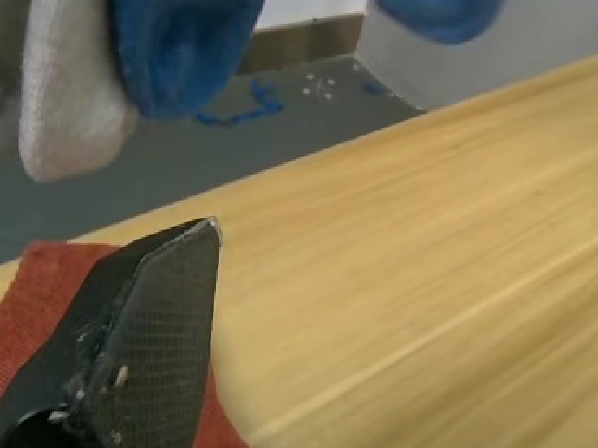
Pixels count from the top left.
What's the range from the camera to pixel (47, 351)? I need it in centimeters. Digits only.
7.2
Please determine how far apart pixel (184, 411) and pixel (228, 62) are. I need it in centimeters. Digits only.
16.3
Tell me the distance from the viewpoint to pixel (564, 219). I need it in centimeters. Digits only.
27.5
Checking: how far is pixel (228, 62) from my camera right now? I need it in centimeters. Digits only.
23.0
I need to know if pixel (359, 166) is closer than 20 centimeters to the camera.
no
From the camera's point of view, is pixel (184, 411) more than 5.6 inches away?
no
